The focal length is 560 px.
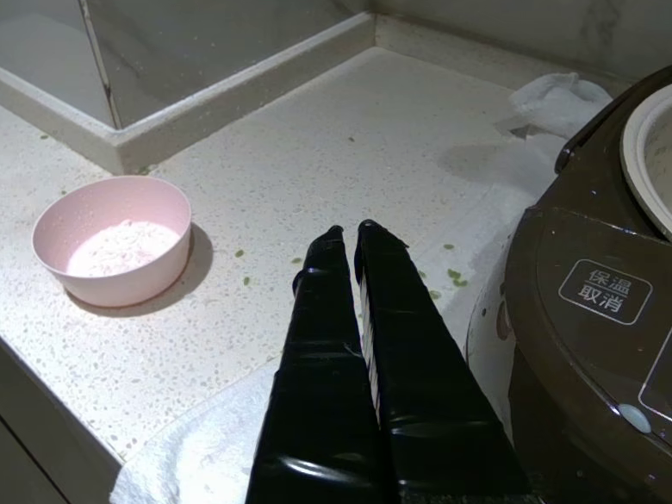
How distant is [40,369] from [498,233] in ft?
1.20

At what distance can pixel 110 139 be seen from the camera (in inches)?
20.48

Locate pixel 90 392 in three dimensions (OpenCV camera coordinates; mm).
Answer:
(-164, 94, 361)

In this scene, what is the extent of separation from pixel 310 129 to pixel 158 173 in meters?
0.17

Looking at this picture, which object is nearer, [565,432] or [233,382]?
[565,432]

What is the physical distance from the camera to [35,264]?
0.45m

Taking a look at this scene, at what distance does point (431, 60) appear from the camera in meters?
0.73

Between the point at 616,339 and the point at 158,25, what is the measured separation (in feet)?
1.61

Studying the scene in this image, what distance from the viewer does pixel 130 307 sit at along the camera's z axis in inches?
16.39

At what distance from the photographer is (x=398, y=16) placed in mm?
746

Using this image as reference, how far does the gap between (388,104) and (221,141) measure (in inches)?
7.84

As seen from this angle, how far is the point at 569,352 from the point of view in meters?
0.15

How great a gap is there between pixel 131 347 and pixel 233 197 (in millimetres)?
183

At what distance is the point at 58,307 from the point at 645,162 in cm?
40.3

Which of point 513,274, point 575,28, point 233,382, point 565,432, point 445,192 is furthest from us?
point 575,28

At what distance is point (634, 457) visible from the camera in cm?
13.4

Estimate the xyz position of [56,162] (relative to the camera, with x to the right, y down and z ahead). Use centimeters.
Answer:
(-28.7, -9.1, 56.1)

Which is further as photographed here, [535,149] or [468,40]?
[468,40]

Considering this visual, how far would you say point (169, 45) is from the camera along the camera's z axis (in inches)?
20.86

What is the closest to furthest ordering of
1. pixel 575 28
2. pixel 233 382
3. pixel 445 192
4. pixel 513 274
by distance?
pixel 513 274 < pixel 233 382 < pixel 445 192 < pixel 575 28

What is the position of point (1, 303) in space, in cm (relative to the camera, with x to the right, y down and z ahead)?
(-26.1, 4.1, 41.9)

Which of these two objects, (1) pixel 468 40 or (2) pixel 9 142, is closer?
(2) pixel 9 142

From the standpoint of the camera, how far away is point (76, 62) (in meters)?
0.50
